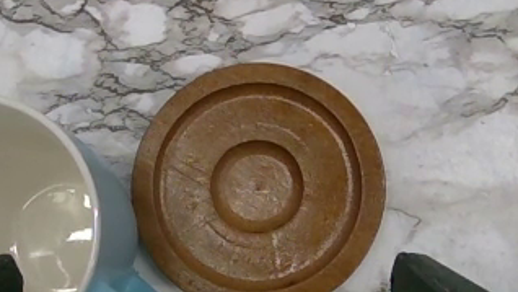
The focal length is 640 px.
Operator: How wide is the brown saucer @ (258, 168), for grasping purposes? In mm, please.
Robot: Roughly 108 mm.
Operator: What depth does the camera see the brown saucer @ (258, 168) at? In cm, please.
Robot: Depth: 28.1 cm.
